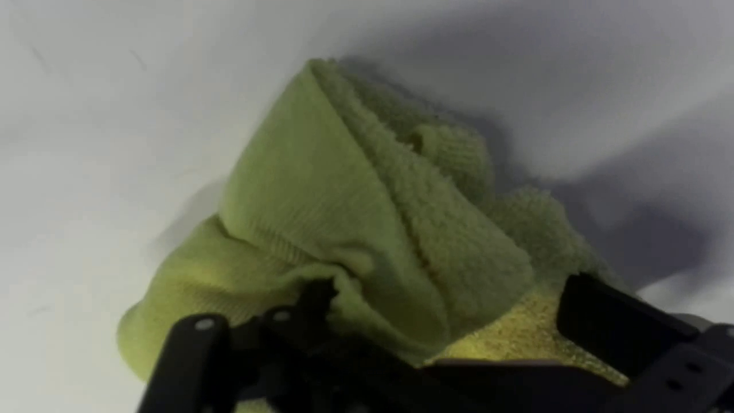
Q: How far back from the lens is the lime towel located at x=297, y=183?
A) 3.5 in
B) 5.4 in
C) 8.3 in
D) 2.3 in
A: B) 5.4 in
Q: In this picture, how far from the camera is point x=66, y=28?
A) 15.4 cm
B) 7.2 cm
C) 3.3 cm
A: A) 15.4 cm
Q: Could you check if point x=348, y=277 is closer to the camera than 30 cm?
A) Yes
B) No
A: A) Yes
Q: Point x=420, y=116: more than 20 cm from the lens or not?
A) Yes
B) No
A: B) No
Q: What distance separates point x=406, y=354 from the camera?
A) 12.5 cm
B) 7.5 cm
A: A) 12.5 cm
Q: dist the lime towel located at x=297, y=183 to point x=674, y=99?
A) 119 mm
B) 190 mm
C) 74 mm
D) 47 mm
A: A) 119 mm
